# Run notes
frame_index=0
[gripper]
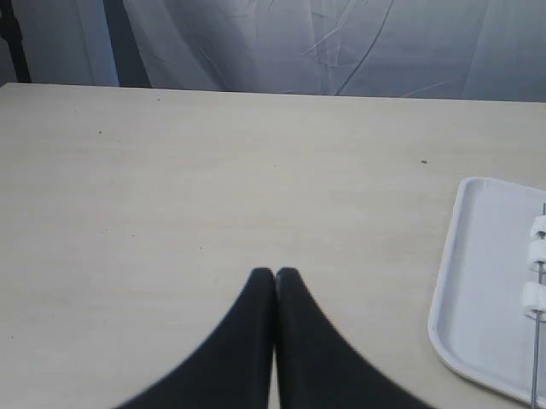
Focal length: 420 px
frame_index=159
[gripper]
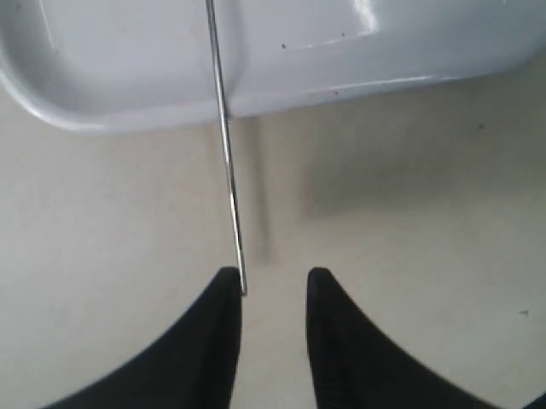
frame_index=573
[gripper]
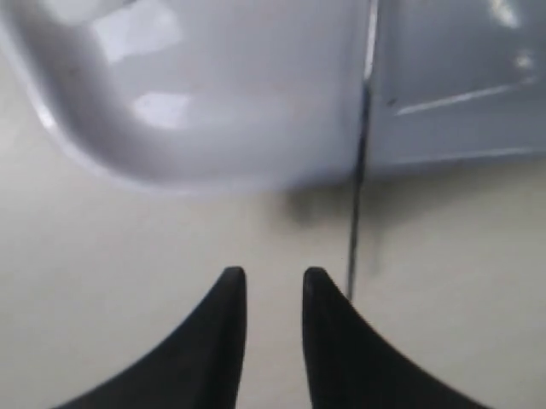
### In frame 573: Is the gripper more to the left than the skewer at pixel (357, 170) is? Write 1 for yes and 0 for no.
1

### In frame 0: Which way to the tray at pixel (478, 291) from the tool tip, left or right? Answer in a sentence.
The answer is right.

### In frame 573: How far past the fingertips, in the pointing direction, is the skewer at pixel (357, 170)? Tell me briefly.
Around 0.023m forward.

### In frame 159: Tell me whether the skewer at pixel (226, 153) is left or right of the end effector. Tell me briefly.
Confirmed: left.

